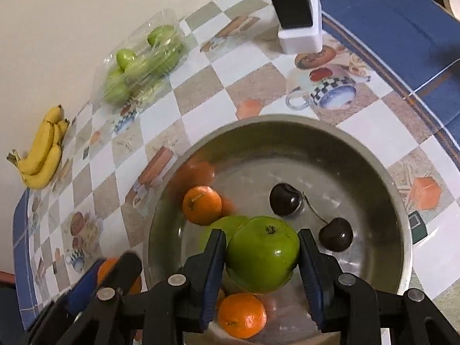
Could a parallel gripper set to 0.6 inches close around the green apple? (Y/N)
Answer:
N.
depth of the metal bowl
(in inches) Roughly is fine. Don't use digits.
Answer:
Six inches.
